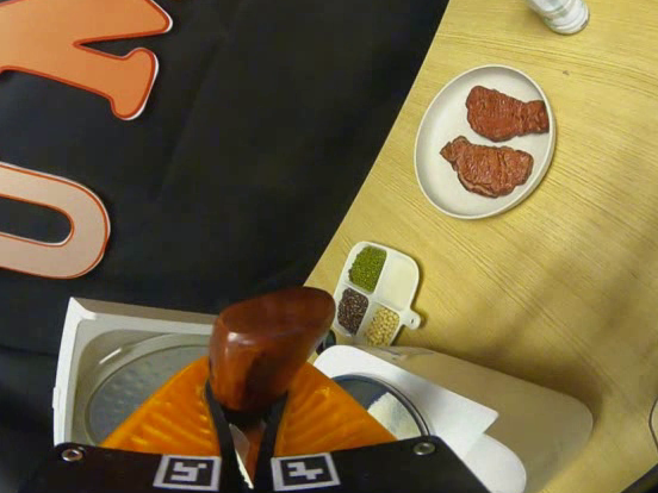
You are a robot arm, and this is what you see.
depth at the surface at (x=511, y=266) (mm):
407
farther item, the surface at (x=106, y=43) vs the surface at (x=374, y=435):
surface at (x=106, y=43)
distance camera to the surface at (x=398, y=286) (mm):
542
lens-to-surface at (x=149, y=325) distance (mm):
246
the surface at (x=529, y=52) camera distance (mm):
381
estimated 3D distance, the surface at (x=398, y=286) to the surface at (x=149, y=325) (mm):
371
